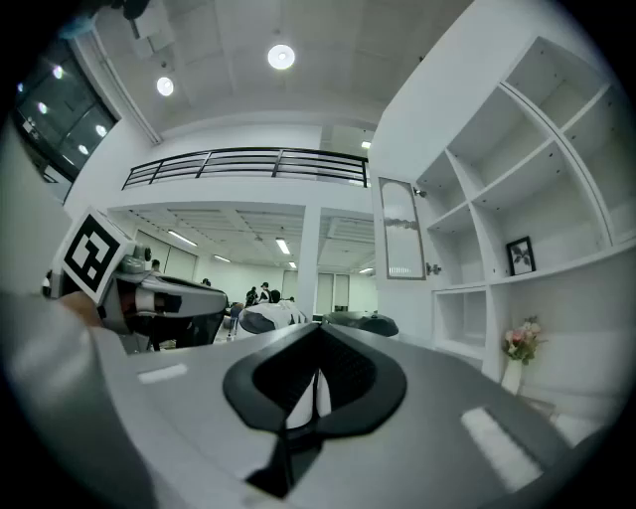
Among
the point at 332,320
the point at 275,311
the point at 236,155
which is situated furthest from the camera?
the point at 236,155

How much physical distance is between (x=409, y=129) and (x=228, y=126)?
402.6cm

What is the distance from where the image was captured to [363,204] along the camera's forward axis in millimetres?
2013

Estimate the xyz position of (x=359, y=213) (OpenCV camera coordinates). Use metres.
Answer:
(0.543, -0.533, 2.021)

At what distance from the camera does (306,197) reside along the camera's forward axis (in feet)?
6.415

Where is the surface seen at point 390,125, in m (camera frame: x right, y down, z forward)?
(0.888, -1.602, 1.474)

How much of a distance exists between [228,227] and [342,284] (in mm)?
4978

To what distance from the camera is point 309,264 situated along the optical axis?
1751mm

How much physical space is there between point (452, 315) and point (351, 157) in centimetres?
279.2

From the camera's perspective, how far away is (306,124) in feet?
9.466

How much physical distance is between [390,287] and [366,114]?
377.8cm

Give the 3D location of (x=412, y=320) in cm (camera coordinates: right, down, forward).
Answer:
(71.7, 53.7, 99.3)

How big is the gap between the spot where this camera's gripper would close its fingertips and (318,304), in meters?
6.564

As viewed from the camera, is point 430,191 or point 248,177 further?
point 248,177

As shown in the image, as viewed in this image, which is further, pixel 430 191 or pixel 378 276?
pixel 430 191

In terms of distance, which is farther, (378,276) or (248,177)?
(248,177)

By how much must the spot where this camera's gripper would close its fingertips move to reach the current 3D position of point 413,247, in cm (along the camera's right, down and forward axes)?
(45.4, -7.4, 54.3)

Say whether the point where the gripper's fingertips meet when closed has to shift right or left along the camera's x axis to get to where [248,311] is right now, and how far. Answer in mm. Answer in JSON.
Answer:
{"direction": "left", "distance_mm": 461}

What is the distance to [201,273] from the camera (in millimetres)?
4966

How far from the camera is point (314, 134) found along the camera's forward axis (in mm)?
2828

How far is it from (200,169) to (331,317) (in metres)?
3.307

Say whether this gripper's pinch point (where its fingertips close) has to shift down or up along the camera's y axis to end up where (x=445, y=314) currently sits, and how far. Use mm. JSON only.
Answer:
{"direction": "down", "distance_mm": 247}

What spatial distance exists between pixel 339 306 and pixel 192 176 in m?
6.561

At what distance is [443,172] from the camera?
2.099 ft

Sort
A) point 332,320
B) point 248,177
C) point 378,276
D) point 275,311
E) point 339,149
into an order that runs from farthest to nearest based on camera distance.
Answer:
point 339,149 > point 248,177 > point 332,320 > point 275,311 > point 378,276

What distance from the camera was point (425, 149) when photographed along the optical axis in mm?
905

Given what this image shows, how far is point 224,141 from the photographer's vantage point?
2593mm
